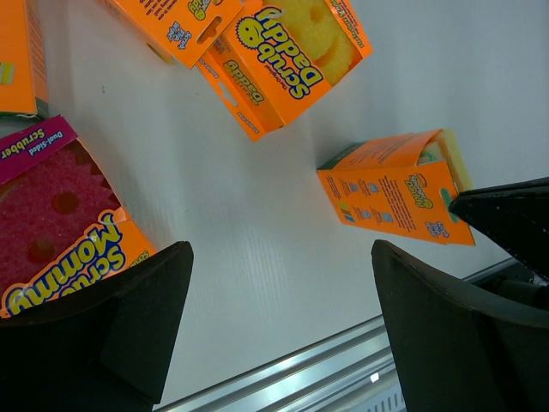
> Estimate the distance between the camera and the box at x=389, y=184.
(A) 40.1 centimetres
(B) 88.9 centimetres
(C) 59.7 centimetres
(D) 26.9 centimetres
D
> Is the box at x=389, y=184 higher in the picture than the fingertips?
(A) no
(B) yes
B
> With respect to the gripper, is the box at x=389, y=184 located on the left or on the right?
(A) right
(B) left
A
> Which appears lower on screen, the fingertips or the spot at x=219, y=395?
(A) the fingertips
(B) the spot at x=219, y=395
B
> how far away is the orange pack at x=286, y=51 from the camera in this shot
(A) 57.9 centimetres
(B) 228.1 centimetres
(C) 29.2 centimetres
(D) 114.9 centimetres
C
